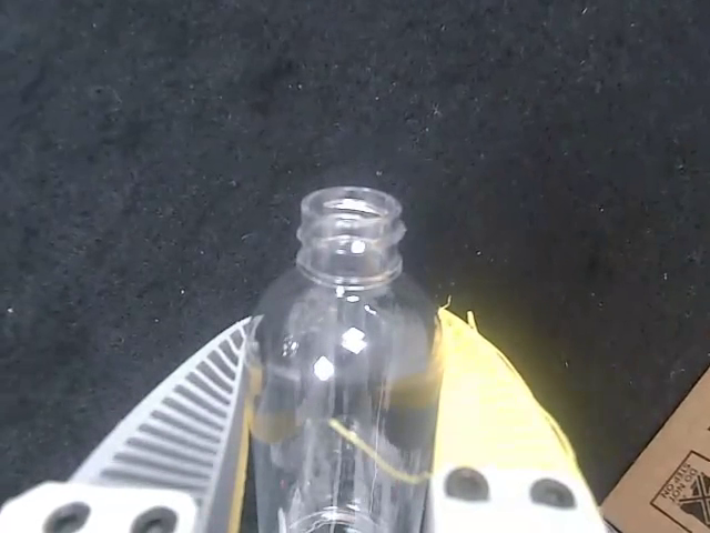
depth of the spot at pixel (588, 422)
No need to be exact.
That's 17cm.
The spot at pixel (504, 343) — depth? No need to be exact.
The depth is 17cm.
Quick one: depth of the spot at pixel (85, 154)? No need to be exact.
Looks like 15cm.
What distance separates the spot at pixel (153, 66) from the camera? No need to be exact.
15cm.
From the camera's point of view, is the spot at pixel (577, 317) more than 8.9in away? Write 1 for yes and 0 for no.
0
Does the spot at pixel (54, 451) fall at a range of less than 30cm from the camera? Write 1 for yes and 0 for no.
1
